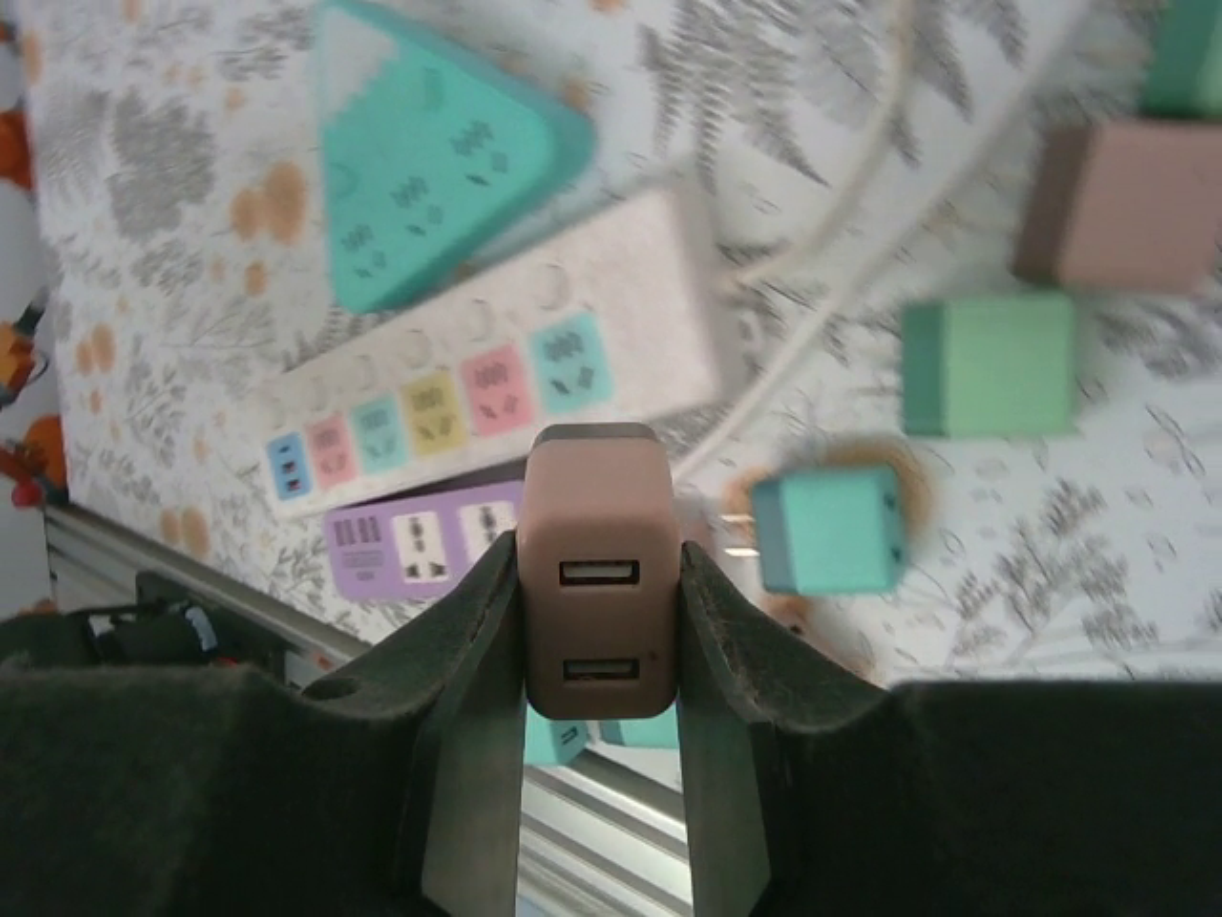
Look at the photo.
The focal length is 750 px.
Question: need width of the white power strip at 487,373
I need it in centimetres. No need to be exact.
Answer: About 8 centimetres, judging by the image.

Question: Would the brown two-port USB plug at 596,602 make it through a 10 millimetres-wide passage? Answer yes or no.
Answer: no

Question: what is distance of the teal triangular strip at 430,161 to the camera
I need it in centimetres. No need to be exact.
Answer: Maybe 31 centimetres.

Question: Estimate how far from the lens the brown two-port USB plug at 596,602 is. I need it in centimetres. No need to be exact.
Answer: About 12 centimetres from the camera.

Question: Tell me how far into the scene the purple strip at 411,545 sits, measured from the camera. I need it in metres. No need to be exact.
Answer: Roughly 0.36 metres.

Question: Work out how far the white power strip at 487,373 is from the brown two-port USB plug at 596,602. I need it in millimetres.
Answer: Best guess: 216 millimetres.

